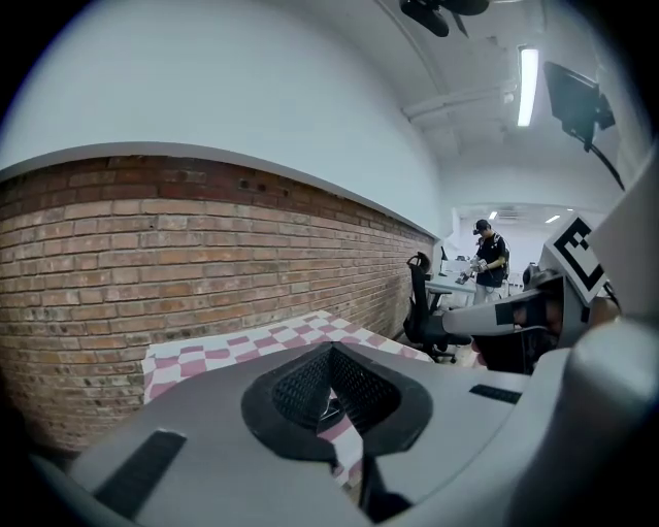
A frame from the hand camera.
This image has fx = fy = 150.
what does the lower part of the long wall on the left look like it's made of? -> it looks like it's made of brick.
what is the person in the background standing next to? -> a desk
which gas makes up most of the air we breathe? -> nitrogen
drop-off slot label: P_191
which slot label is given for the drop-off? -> the drop-off slot label is P_191.
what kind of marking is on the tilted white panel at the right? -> a black and white square marker pattern
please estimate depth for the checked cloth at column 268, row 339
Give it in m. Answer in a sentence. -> The picture puts the checked cloth at column 268, row 339 at a depth of 0.549 meters.
